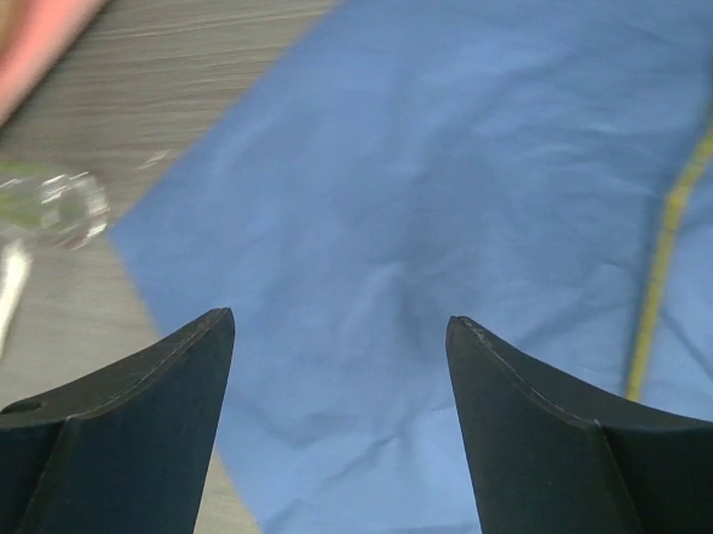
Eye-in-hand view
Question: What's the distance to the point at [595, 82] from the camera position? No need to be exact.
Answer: It's 0.29 m away.

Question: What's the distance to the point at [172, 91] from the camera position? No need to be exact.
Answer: It's 0.40 m away.

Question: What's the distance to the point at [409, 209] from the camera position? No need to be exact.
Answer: It's 0.32 m away.

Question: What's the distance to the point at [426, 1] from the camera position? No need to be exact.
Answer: It's 0.33 m away.

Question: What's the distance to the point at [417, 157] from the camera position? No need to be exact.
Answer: It's 0.32 m away.

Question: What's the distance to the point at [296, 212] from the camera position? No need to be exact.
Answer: It's 0.35 m away.

